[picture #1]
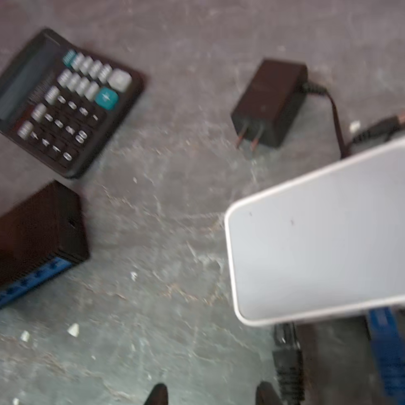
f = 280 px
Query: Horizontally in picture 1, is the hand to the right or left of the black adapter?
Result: Left
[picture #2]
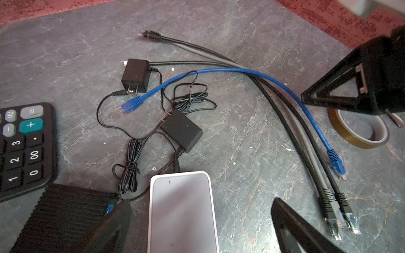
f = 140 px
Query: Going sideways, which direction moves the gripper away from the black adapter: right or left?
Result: Right
